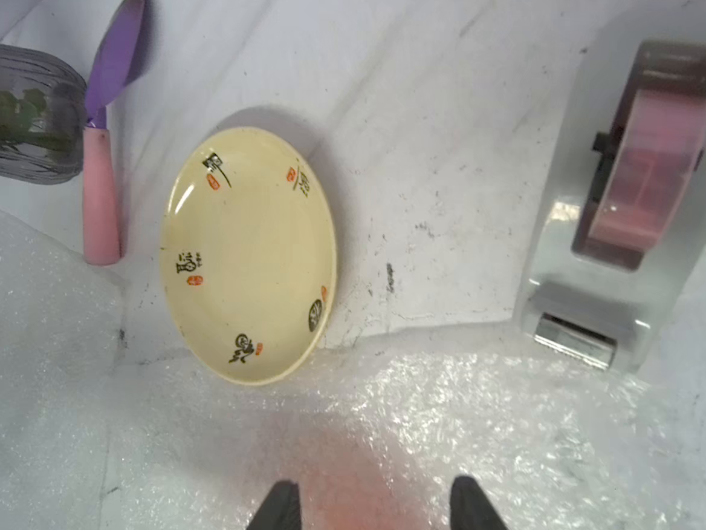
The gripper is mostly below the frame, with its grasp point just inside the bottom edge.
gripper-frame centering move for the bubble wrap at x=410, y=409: right by 2 centimeters, down by 8 centimeters
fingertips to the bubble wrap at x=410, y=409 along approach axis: 11 centimeters
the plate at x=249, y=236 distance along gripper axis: 19 centimeters
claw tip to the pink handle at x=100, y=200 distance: 33 centimeters
